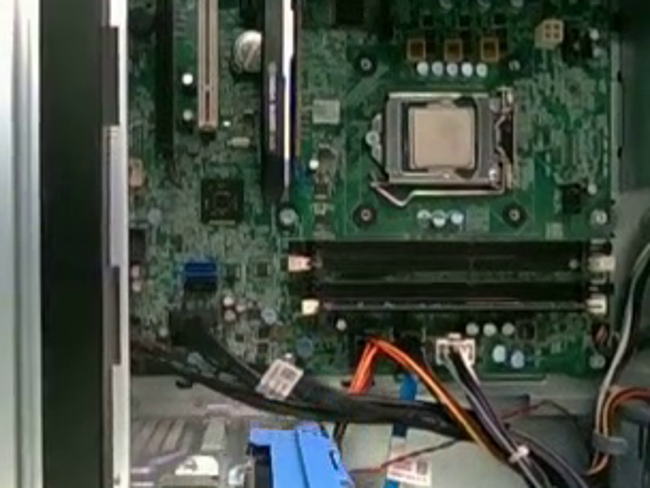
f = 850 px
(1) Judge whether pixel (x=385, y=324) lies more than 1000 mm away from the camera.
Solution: No
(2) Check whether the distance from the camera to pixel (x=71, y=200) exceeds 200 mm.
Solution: Yes
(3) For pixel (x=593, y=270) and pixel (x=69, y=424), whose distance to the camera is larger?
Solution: pixel (x=593, y=270)
